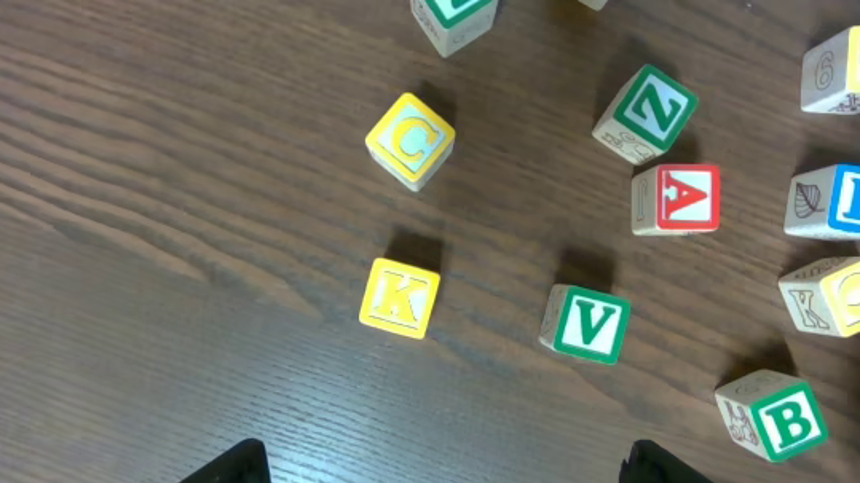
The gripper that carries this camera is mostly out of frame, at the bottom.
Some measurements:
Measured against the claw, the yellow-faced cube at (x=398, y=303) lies left.
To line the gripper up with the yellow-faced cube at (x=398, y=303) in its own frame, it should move 2cm left and 3cm down.
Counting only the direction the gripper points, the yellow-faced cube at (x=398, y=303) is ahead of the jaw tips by 13cm.
